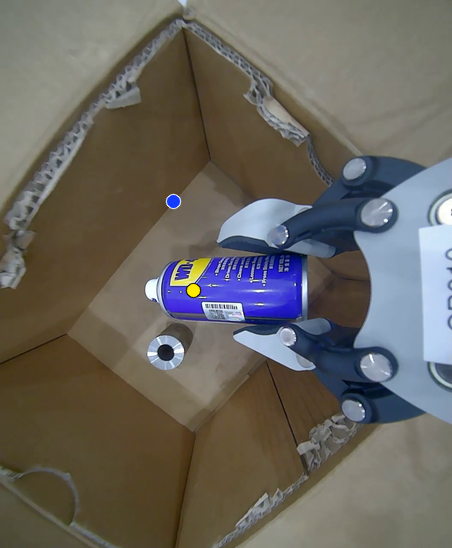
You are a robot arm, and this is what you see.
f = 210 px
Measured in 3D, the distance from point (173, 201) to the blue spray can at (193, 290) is 173 millimeters.
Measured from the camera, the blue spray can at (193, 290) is 113 millimeters away.
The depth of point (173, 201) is 248 millimeters.
